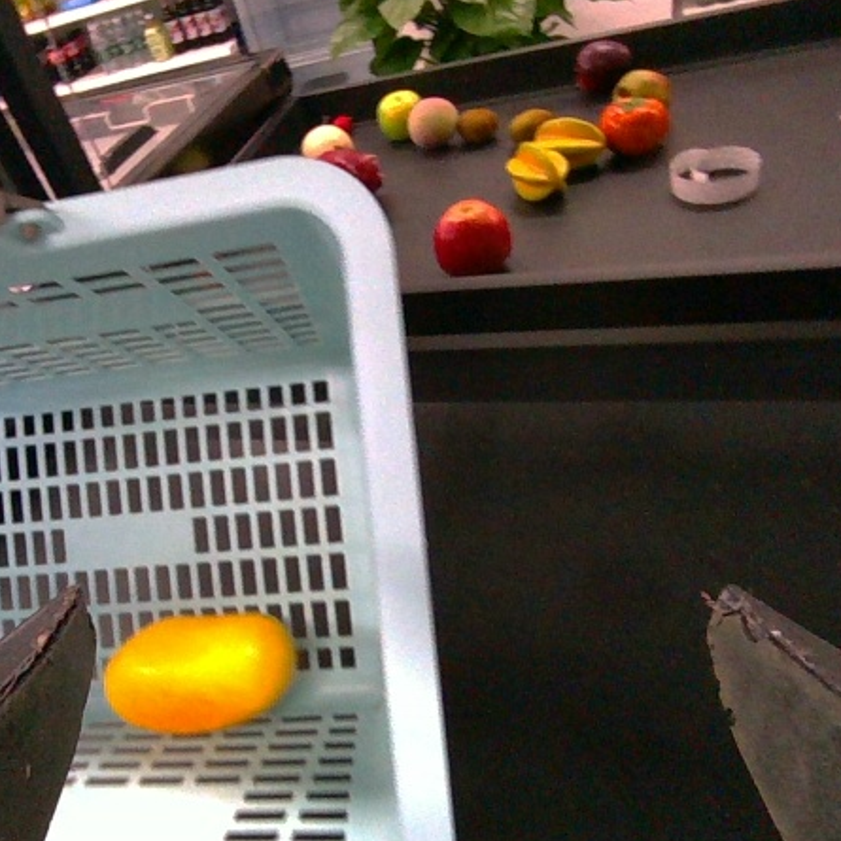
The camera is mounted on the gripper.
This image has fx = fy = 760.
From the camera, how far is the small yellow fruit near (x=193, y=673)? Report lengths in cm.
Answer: 40.3 cm
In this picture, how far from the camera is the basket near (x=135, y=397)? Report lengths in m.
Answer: 0.461 m
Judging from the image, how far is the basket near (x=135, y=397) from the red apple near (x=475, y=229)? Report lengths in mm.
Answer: 564 mm
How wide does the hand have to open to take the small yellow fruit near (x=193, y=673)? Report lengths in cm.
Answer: 6.2 cm
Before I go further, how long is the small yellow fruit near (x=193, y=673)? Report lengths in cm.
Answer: 10.6 cm
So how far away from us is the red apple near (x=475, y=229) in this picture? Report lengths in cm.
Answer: 88.7 cm
